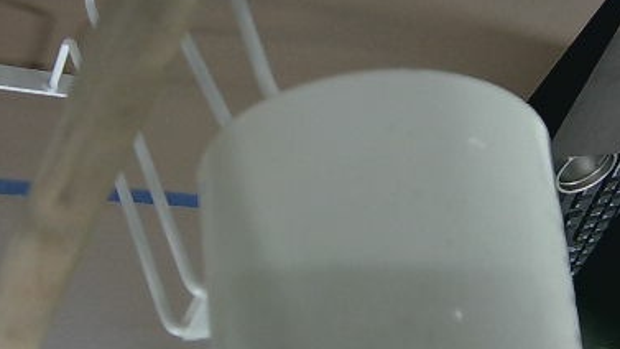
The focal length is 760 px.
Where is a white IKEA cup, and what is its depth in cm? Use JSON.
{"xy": [387, 270], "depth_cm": 10.7}
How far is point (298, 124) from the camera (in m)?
0.118
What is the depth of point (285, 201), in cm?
11.5
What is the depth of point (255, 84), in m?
0.370
